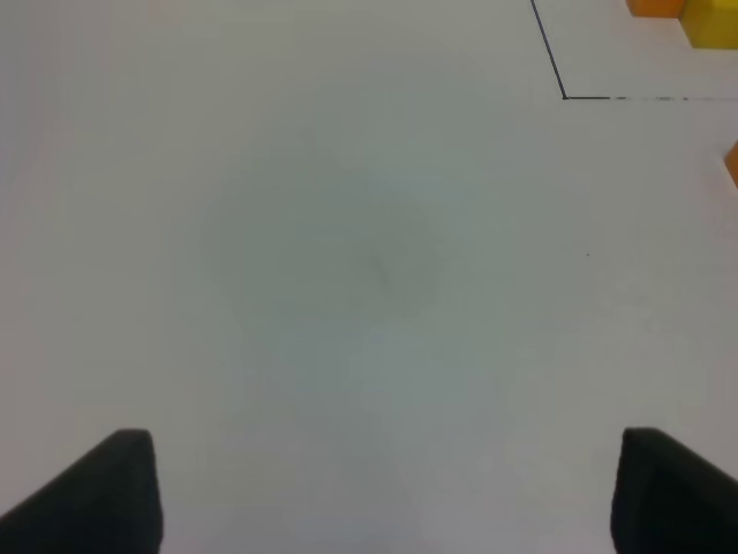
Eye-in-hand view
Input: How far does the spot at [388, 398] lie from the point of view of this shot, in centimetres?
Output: The spot at [388, 398] sits about 31.8 cm away.
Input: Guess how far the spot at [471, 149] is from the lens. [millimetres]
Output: About 423 mm.
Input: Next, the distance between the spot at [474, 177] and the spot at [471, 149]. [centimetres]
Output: 2.3 cm or so.
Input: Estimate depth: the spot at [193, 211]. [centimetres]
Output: That's 37.6 cm.
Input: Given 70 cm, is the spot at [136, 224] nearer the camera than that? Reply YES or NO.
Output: YES
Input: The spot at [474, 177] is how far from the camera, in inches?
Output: 16.1 in or so.
